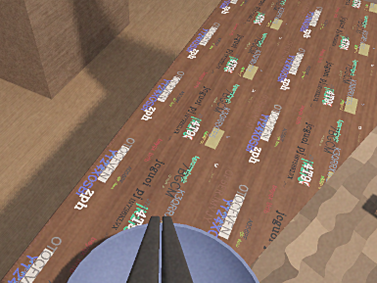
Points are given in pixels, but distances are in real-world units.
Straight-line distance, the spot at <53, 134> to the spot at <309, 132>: 1.345 m.
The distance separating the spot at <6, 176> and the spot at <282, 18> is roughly 1.246 m.
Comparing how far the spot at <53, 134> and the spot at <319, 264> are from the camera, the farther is the spot at <53, 134>.
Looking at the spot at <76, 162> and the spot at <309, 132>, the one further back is the spot at <76, 162>.
